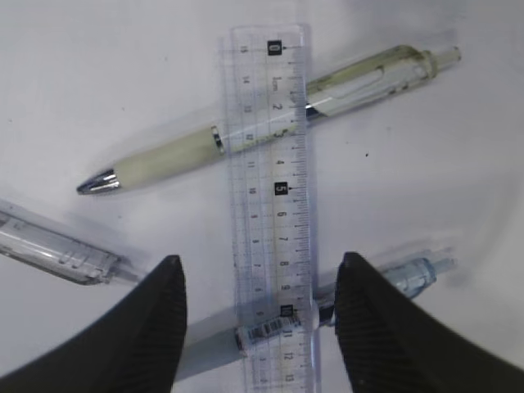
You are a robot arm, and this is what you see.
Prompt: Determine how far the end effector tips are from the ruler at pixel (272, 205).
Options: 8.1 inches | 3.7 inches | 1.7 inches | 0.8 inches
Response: 1.7 inches

